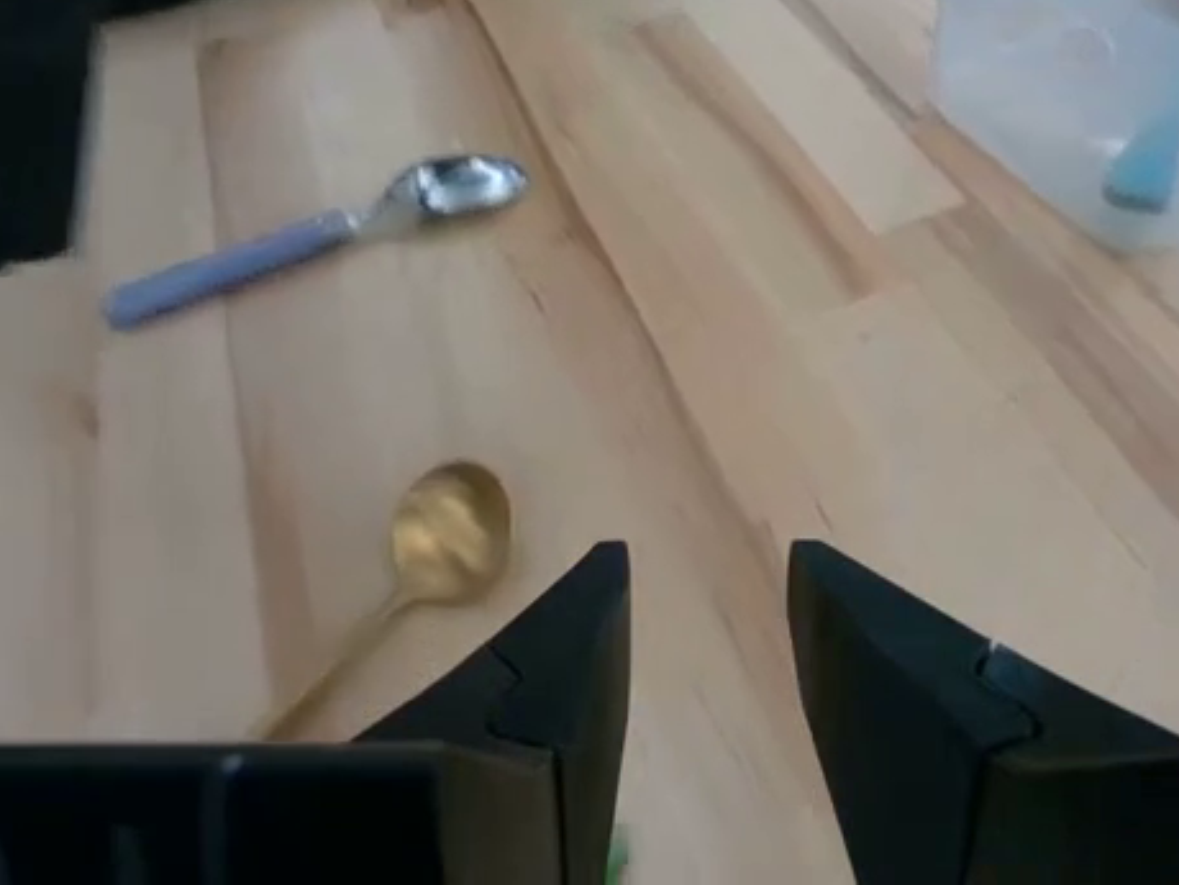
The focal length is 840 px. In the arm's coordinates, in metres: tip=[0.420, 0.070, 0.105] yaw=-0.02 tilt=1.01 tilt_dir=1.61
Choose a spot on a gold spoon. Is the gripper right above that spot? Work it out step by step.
Gold spoon: at (452, 522)
Spot straight below the gripper: (729, 789)
Offset right in the picture ≈ -0.072 m
Offset up in the picture ≈ 0.067 m
Picture right, in the arm's axes = (cos(yaw), sin(yaw)) = (cos(-0.02), sin(-0.02)) = (1.000, -0.020)
Picture up, in the arm's axes = (-sin(yaw), cos(yaw)) = (0.020, 1.000)
Move = offset right × picture right + offset up × picture up = -0.072 × (1.000, -0.020) + 0.067 × (0.020, 1.000) = (-0.071, 0.068) m
New position = tip + move = (0.420, 0.070) + (-0.071, 0.068) = (0.349, 0.138) m
Distance to move = √((-0.071)² + 0.068²) = 0.098 m
Lined up (within 0.02 m)? 0.098 ≥ 0.02, so no
